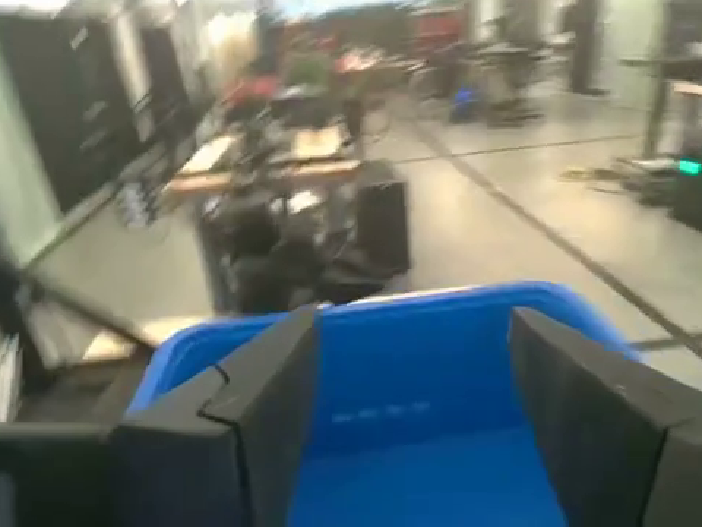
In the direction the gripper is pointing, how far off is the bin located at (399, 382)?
around 36.0 centimetres
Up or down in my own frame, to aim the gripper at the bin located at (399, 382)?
down
